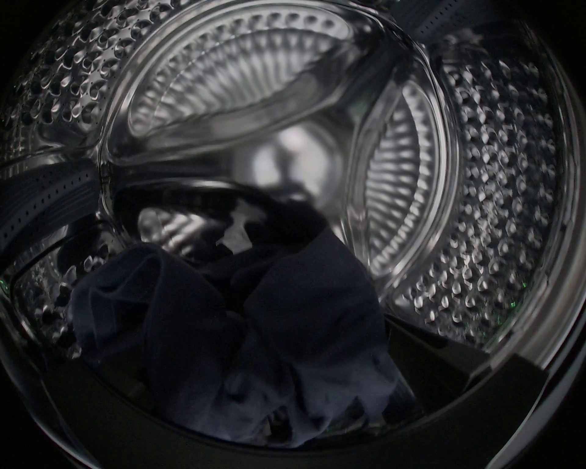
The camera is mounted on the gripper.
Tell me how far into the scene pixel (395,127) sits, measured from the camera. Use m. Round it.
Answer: 0.14 m
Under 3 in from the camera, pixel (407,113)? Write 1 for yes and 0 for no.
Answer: 0
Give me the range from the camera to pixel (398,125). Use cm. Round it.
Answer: 14 cm
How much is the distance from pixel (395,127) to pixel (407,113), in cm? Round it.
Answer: 4 cm
